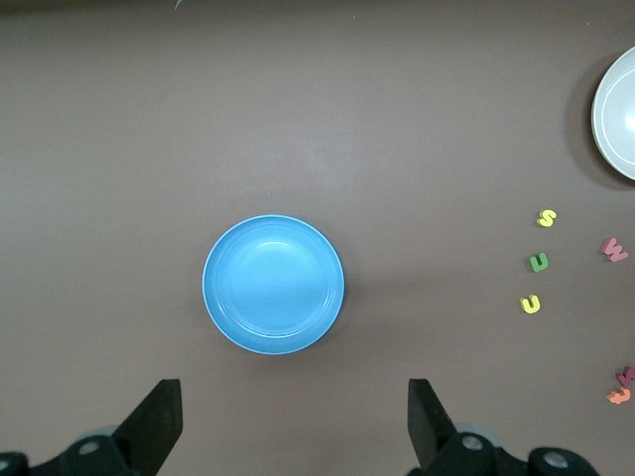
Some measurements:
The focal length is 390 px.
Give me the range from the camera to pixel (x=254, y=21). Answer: 53 centimeters.
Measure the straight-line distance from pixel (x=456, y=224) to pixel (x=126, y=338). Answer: 51 centimeters.
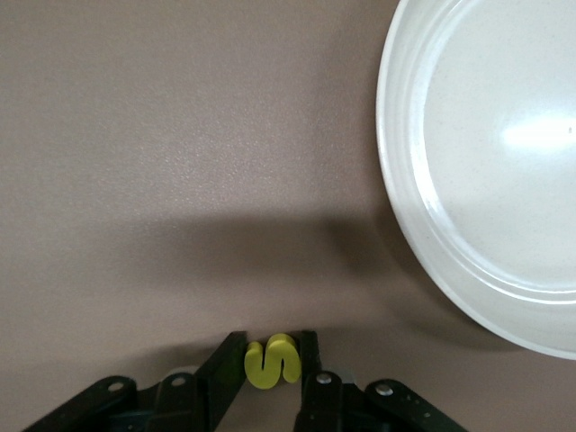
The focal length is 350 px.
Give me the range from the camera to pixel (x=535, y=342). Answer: 14 centimeters.
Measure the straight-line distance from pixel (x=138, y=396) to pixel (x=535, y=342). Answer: 15 centimeters.
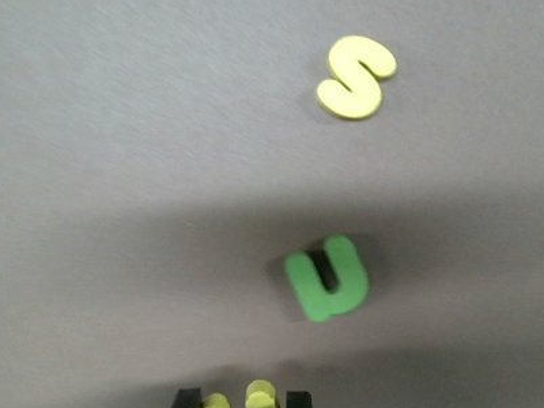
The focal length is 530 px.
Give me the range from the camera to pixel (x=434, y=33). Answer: 17 centimeters.
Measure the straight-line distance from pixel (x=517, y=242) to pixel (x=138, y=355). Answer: 14 centimeters.
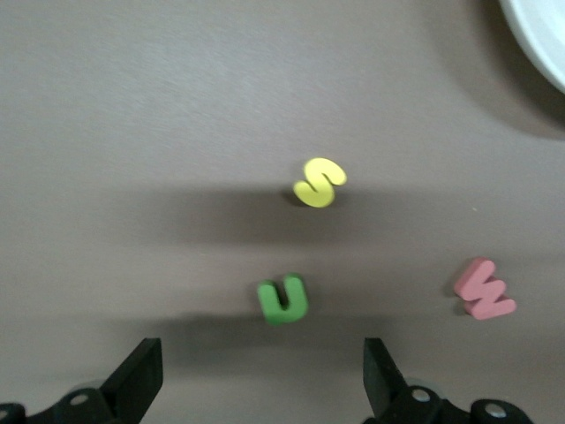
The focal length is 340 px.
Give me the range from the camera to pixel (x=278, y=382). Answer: 20 centimeters.
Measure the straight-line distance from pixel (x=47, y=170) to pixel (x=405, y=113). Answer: 18 centimeters.
